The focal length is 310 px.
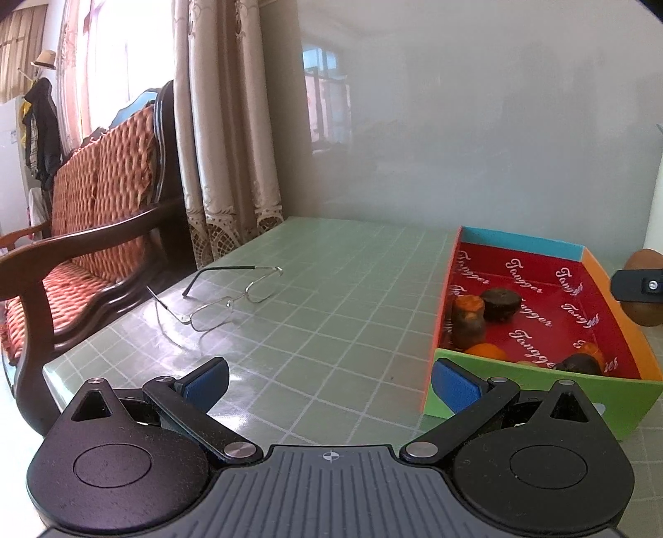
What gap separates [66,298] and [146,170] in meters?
0.485

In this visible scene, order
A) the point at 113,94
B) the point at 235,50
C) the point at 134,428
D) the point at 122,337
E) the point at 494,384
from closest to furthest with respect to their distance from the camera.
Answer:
the point at 134,428
the point at 494,384
the point at 122,337
the point at 235,50
the point at 113,94

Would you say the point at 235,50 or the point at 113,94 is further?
the point at 113,94

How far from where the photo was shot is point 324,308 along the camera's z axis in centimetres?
31.3

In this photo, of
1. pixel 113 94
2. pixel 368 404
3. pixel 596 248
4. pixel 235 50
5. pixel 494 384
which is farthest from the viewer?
pixel 113 94

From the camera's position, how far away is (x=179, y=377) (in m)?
0.230

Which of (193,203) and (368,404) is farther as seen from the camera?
(193,203)

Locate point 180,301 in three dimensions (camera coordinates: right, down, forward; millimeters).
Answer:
(-181, 19, 342)

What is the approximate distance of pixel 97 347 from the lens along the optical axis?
264mm

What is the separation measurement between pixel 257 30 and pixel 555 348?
72.4 cm

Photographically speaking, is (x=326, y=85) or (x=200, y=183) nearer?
(x=326, y=85)

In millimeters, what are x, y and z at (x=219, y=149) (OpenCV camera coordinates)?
(-226, -277, 554)

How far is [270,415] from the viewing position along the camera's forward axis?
0.197m

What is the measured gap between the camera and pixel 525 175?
16.94 inches

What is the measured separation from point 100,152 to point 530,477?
1280 millimetres

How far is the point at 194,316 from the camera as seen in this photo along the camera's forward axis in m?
0.313

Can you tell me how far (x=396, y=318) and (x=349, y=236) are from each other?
0.248m

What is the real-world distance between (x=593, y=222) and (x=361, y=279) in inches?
17.30

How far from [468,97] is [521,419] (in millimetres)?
528

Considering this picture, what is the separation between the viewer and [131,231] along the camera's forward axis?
21.85 inches

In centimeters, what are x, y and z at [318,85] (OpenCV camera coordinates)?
(-2.6, -40.5, 53.2)

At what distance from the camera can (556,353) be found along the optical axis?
21.5cm

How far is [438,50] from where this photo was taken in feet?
1.310
